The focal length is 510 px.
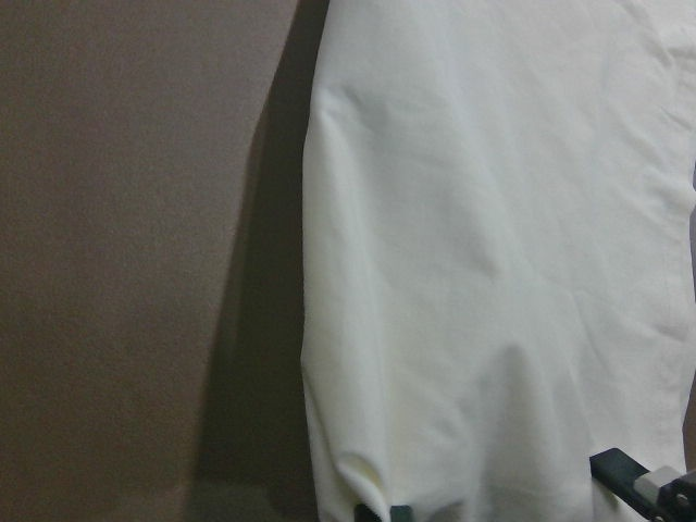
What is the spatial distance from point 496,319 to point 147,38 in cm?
16.4

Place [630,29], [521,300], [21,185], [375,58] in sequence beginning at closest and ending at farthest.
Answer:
[21,185]
[375,58]
[521,300]
[630,29]

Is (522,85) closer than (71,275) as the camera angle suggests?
No

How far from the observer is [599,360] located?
0.287 metres

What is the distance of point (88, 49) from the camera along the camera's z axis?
0.156 meters

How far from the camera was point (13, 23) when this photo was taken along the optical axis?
14.6cm

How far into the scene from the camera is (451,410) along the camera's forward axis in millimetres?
189

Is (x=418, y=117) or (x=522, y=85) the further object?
(x=522, y=85)

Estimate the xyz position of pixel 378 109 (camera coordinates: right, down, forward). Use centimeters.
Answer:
(1.2, -5.9, 19.2)

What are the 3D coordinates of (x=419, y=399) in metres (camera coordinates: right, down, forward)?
(0.026, 0.049, 0.183)

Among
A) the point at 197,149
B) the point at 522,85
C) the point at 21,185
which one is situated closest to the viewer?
the point at 21,185

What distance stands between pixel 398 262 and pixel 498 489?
0.099 m

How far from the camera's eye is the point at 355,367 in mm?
156

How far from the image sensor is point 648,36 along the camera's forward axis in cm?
36.1

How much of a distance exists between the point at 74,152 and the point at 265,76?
0.073 metres

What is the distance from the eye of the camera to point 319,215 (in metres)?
0.171

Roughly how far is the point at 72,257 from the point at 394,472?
123 millimetres

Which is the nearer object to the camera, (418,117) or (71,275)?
(71,275)

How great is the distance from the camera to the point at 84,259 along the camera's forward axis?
150 millimetres

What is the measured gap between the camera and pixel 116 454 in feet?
0.490

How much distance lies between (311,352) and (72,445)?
0.073 metres

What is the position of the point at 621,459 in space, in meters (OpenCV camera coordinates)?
(0.133, 0.095, 0.246)

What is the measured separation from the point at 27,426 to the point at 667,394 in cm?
34.7
